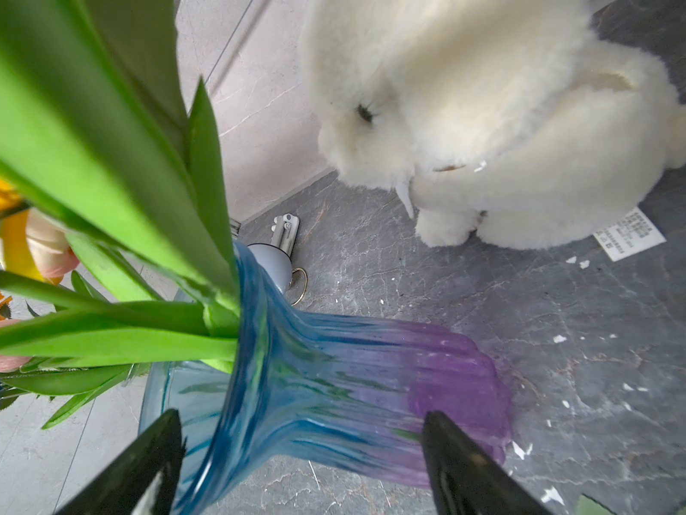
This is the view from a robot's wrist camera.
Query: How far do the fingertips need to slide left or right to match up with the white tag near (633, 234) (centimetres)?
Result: 20.8 cm to the right.
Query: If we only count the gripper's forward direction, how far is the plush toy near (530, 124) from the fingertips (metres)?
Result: 0.056 m.
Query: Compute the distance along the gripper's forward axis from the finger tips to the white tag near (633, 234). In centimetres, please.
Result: 11.0 cm.
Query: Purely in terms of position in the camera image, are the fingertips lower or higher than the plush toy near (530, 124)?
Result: Lower.
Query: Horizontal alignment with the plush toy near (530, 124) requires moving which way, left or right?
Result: Right.
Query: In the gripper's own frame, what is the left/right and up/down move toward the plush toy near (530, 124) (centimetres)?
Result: 8.3 cm to the right / 8.2 cm up.
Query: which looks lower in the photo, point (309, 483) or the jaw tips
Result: Point (309, 483).
